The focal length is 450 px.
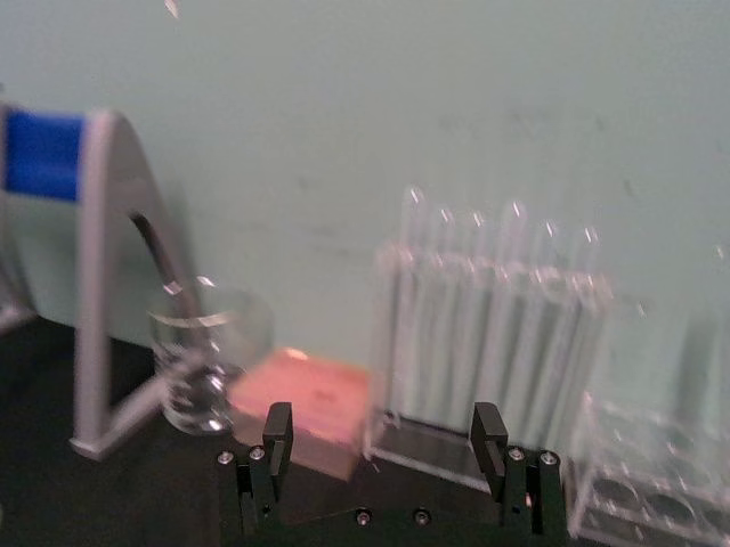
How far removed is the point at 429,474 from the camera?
374mm

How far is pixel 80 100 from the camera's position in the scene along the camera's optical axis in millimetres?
456

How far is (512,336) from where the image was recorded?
14.76 inches

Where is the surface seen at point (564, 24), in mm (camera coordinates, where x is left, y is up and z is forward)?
(-133, 164, 292)

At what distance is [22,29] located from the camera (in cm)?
45.0

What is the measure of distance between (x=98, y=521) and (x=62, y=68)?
423 mm

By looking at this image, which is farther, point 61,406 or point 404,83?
point 61,406

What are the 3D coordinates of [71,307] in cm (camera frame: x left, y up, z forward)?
(37.1, -4.3, 56.9)

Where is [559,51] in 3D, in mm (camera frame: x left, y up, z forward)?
(-132, 149, 298)

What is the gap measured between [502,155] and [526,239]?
6.7cm

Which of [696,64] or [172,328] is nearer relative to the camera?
[696,64]

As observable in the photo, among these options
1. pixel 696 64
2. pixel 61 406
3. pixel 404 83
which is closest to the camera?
pixel 696 64

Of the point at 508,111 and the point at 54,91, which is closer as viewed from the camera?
the point at 508,111

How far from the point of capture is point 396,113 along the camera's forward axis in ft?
1.149

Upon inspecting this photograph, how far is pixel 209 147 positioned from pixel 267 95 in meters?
0.081

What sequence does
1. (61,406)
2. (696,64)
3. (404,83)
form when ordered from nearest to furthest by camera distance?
(696,64) → (404,83) → (61,406)

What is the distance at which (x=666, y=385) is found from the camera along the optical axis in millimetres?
349

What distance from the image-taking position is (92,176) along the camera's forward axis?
0.337m

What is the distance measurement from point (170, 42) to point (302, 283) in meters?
0.247

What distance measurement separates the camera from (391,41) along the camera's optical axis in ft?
1.093

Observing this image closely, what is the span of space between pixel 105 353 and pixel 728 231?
47.1cm

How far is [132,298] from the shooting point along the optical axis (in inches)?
20.70

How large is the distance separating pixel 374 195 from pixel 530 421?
242 mm
